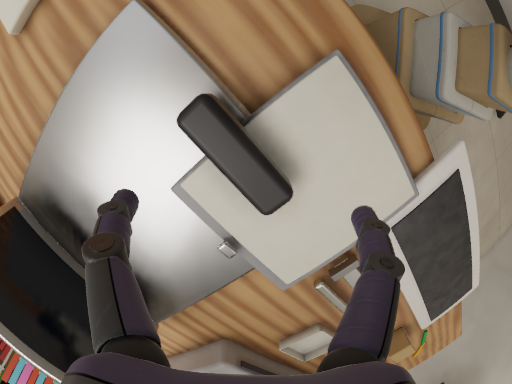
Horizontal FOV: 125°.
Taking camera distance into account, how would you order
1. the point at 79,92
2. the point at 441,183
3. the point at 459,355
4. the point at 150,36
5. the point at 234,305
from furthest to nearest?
the point at 459,355
the point at 234,305
the point at 441,183
the point at 79,92
the point at 150,36

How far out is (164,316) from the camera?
1.492ft

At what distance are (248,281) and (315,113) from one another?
0.324 meters

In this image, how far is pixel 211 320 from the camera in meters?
0.485

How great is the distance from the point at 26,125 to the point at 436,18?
97.6cm

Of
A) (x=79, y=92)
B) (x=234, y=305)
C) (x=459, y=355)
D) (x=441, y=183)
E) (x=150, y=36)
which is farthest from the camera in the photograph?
(x=459, y=355)

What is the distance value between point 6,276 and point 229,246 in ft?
1.374

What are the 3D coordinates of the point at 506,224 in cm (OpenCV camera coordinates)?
(262.5, 34.1, 142.6)

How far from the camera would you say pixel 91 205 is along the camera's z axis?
1.101 ft

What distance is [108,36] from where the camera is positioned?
0.755ft

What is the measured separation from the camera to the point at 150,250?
1.227 ft

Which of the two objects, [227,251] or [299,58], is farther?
[227,251]

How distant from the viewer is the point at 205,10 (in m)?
0.242

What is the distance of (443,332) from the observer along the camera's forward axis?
647 millimetres

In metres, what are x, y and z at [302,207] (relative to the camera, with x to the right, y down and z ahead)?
(0.066, 0.022, 0.327)

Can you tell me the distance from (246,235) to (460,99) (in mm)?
620

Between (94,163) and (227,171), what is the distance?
9.04 inches

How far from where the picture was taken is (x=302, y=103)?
270mm

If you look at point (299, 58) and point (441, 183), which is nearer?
point (299, 58)

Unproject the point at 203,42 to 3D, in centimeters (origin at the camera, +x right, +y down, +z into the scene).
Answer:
(-7.0, -19.8, 26.2)

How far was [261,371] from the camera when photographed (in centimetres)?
48.5

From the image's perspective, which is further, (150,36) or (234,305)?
(234,305)

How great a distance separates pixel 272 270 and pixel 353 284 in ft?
0.629
